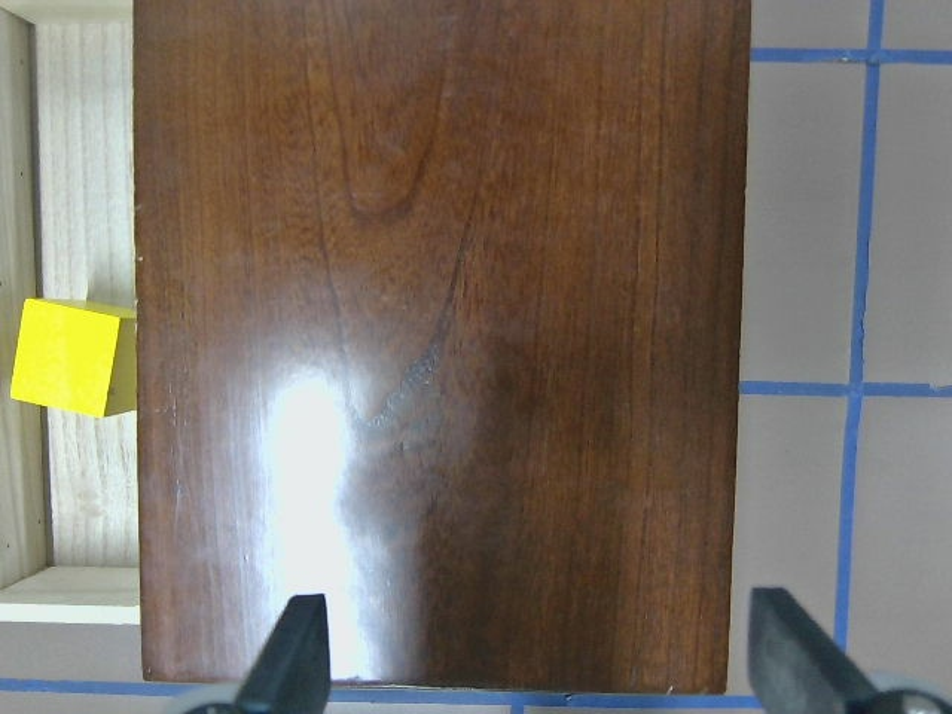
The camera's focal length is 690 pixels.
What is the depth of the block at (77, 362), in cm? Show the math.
Actual span ≈ 5.4 cm
Endpoints: (71, 410), (85, 301)
Apparent span = √((85 - 71)² + (410 - 301)²) = 110 px
Depth = focal length × actual span / apparent span = 690 × 5.4 / 110 = 33.9 cm
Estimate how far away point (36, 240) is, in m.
0.38
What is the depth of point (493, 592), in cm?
30.0
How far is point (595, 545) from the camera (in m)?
0.30
